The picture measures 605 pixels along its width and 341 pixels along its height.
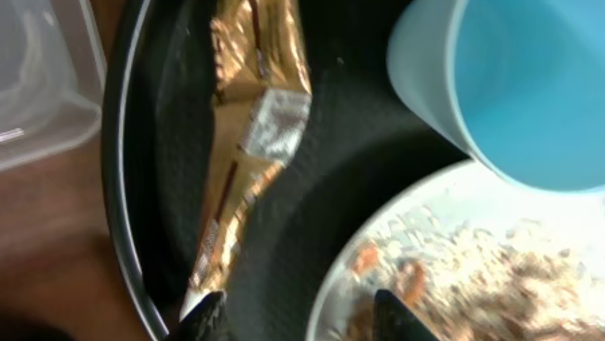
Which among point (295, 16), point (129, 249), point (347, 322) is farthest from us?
point (347, 322)

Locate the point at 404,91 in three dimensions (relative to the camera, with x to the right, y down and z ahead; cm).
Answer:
(4.0, -3.1, 16.9)

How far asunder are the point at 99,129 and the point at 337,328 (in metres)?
0.139

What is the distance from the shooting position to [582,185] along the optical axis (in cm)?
12.1

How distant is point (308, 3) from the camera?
17.9 cm

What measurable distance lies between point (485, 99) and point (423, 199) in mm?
52

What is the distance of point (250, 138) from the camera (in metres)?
0.168

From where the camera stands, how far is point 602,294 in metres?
0.219

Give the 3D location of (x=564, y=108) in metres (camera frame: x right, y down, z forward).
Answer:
(0.093, -0.022, 0.153)

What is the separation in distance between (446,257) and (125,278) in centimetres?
14.5

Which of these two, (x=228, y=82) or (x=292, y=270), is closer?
(x=228, y=82)

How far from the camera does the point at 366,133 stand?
19.6 centimetres

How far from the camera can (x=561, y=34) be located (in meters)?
0.157

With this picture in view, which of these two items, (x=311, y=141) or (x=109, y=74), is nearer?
(x=109, y=74)

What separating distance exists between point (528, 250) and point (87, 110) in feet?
0.696

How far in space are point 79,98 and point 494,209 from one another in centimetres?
19.2

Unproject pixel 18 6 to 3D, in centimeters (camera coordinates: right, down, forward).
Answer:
(-11.0, -6.4, 16.6)

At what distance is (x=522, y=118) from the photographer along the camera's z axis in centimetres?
16.6

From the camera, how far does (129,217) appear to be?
0.176 m

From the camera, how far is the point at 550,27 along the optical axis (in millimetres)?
160

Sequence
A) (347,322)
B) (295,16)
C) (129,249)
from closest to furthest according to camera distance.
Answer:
(295,16) < (129,249) < (347,322)

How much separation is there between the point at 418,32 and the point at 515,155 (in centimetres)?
5.2

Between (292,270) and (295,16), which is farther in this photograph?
(292,270)
